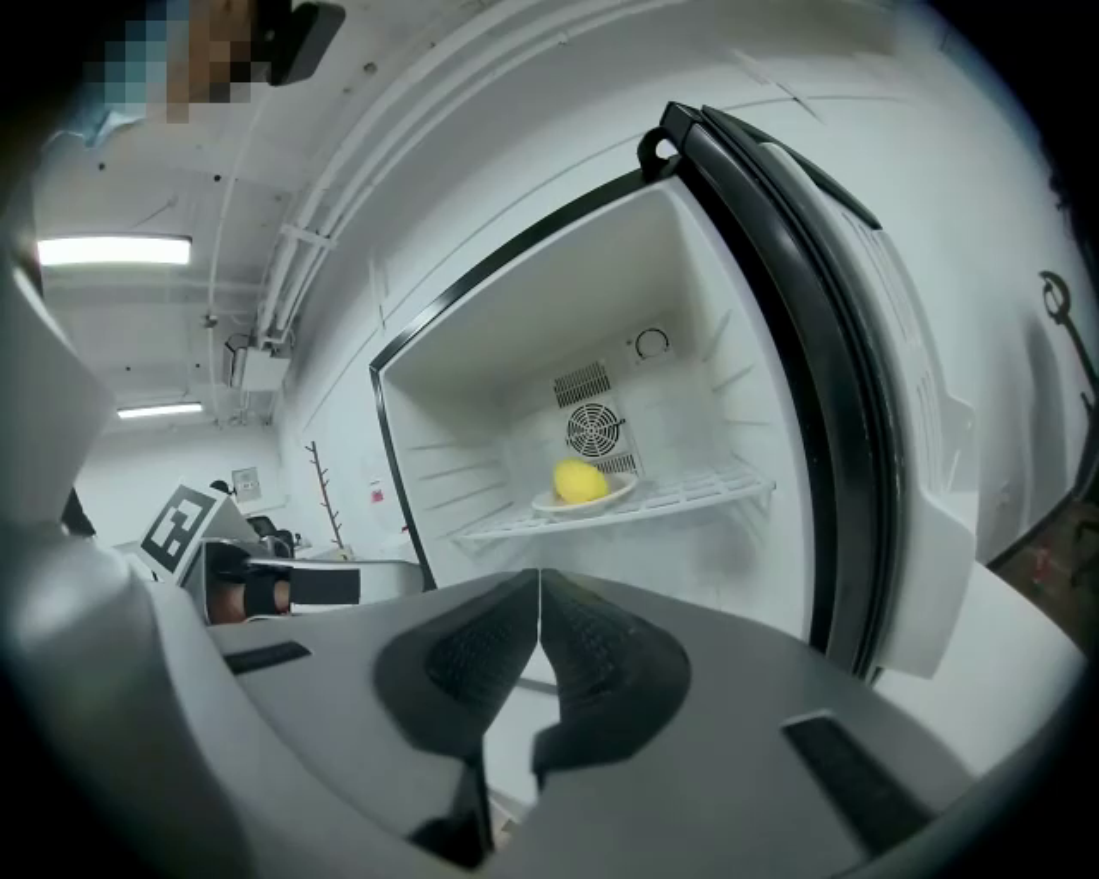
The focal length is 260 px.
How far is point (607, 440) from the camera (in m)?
0.378
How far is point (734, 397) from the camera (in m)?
0.209
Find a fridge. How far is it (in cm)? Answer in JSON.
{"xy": [498, 342], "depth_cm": 31.7}
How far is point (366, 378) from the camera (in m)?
1.555
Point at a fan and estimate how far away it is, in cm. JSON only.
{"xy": [589, 430], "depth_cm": 38.5}
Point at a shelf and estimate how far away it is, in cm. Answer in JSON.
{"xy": [694, 498], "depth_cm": 19.5}
